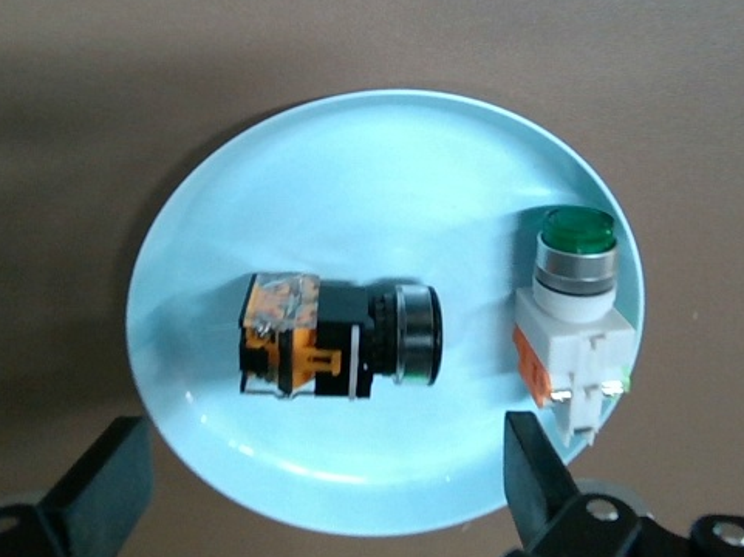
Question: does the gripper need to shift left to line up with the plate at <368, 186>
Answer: Nope

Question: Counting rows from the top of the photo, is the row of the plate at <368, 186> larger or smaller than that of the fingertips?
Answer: Smaller

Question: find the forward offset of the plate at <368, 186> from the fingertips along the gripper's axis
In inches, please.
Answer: 2.0 in

